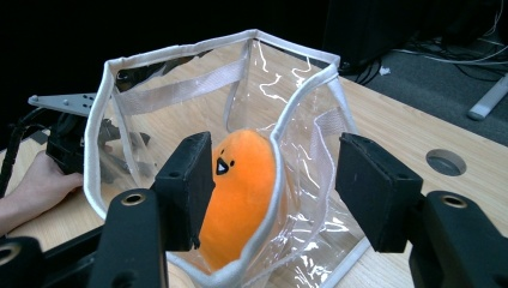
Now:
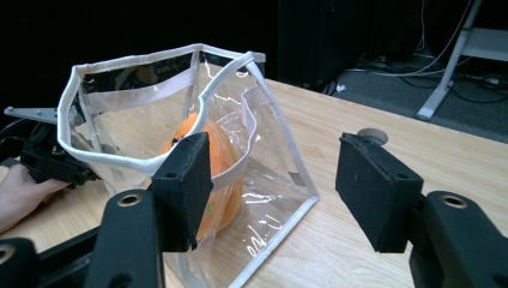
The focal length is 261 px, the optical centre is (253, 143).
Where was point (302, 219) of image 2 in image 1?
[357, 261]
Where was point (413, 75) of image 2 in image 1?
[472, 63]
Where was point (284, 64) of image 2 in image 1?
[326, 38]
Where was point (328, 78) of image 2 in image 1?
[372, 58]
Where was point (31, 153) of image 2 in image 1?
[58, 144]
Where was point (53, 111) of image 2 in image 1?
[82, 98]
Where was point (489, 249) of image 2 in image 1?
on the gripper
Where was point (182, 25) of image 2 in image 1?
out of view
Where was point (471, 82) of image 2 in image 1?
out of view
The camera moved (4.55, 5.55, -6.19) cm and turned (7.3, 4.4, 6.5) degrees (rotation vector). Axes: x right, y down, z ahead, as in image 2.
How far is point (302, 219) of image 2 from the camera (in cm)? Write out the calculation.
In image 1: (357, 261)
Lens distortion: small
Without the rotation = (357, 261) rotated by (-7.3, -4.4, -6.5) degrees = (355, 287)
Shift in y = 287 - 219 = 68 px
Pixels from centre = 287 - 143 = 144 px
Depth = (focal length * move down - pixels from centre * move ahead) / shift = (261 * 5.55 - 144 * (-6.19)) / 68 = (1448.55 - (-891.36)) / 68 = 2339.91 / 68 = 34.4 cm
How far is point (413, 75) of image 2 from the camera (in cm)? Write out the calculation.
In image 1: (472, 63)
Lens distortion: small
Without the rotation = (472, 63) rotated by (-7.3, -4.4, -6.5) degrees = (426, 81)
Shift in x = 426 - 413 = 13 px
Pixels from centre = 426 - 253 = 173 px
Depth = (focal length * move right - pixels from centre * move ahead) / shift = (261 * 4.55 - 173 * (-6.19)) / 13 = (1187.55 - (-1070.87)) / 13 = 2258.42 / 13 = 173.7 cm
